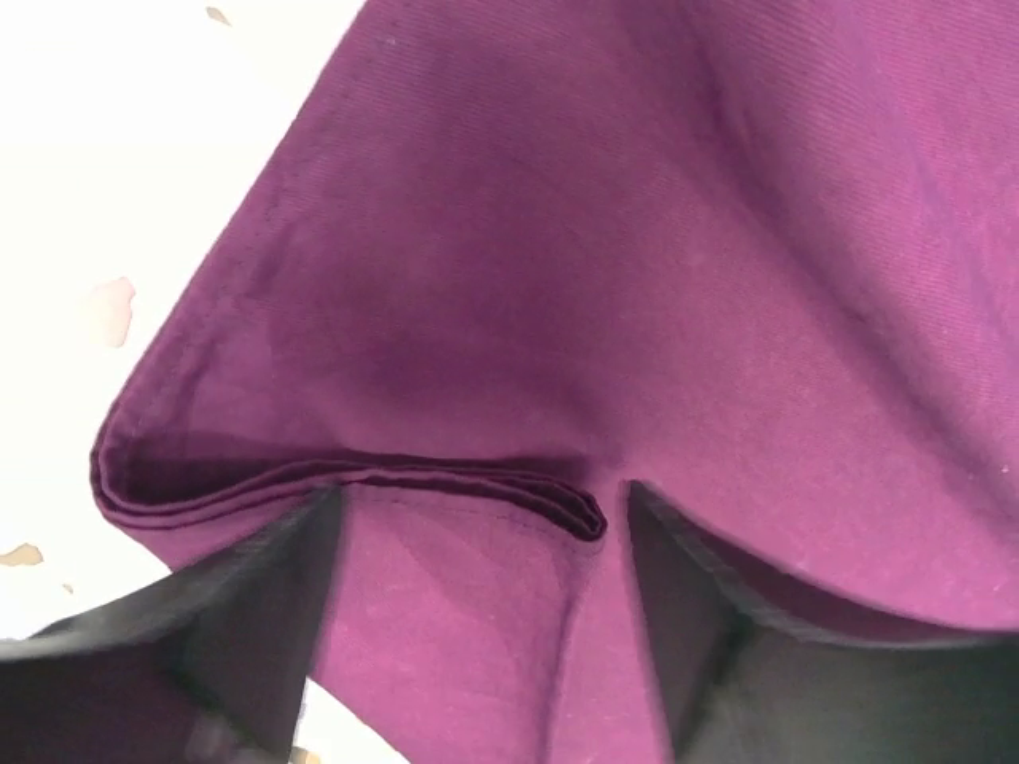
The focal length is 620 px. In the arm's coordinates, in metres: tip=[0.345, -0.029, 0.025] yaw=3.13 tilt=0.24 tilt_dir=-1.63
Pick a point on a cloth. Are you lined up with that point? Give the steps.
Cloth: at (605, 241)
Spot straight below the gripper: (486, 460)
Offset right in the image ≈ 0.025 m
Offset up in the image ≈ 0.058 m
Image right, in the arm's axes = (cos(yaw), sin(yaw)) = (cos(3.13), sin(3.13)) = (-1.000, 0.012)
Image up, in the arm's axes = (-sin(yaw), cos(yaw)) = (-0.012, -1.000)
Move = offset right × image right + offset up × image up = 0.025 × (-1.000, 0.012) + 0.058 × (-0.012, -1.000) = (-0.026, -0.058) m
Target = tip + move = (0.345, -0.029) + (-0.026, -0.058) = (0.319, -0.087) m
Distance to move = √((-0.026)² + (-0.058)²) = 0.064 m
Lined up (within 0.02 m)? 0.064 ≥ 0.02, so no
